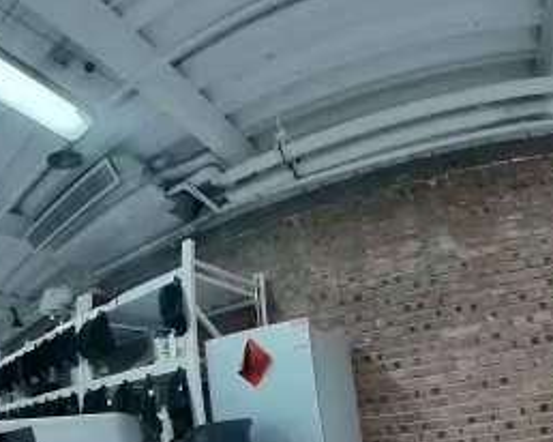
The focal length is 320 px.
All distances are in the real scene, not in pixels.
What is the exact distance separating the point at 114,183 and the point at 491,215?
7.307 ft

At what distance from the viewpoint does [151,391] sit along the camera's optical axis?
1383 millimetres

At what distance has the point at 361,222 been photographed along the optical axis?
6.386 feet

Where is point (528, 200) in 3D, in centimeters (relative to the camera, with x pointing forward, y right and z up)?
(149.7, 134.8, 21.6)

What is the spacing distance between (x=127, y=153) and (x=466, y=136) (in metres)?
2.109

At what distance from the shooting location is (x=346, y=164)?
194.0 centimetres

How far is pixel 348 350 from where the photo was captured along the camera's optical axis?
1.574m

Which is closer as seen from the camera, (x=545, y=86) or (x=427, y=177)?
(x=545, y=86)

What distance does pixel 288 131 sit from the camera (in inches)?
91.32

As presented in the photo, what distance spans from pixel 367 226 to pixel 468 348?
92.5 cm

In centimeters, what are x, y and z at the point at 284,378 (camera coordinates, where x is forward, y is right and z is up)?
(114.7, 0.5, -58.8)

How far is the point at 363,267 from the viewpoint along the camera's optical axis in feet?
5.950

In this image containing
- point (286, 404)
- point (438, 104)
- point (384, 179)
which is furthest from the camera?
point (384, 179)

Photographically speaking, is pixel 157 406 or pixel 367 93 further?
pixel 367 93

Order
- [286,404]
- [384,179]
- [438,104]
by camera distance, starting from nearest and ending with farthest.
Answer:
1. [286,404]
2. [438,104]
3. [384,179]

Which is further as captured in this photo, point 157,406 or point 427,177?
point 427,177

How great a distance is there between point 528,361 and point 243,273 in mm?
1831

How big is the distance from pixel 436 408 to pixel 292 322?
2.921 ft

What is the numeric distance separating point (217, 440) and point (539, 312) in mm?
1606

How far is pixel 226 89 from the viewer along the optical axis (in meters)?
2.012

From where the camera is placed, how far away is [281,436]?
41.52 inches

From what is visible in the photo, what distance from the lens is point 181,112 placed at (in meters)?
1.881

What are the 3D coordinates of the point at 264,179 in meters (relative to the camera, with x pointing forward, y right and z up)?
(2.087, -0.072, 0.251)
